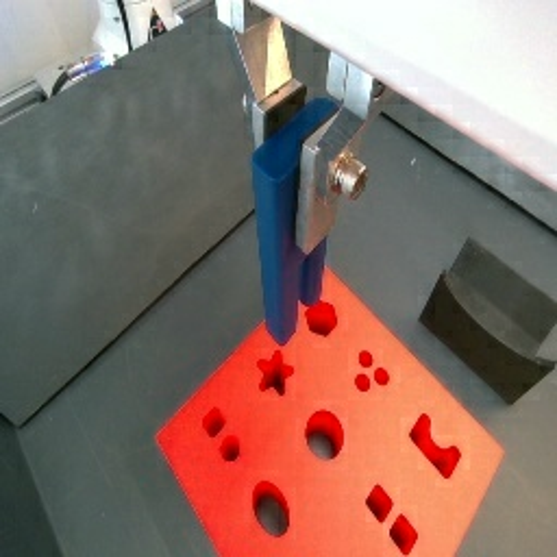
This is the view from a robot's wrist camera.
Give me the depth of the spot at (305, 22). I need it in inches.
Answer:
3.2 inches
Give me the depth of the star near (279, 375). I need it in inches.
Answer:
14.7 inches
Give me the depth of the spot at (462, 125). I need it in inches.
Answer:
2.7 inches
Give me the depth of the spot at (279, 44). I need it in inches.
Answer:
4.9 inches
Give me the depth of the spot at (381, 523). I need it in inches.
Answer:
11.2 inches
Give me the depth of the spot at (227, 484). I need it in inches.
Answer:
11.8 inches
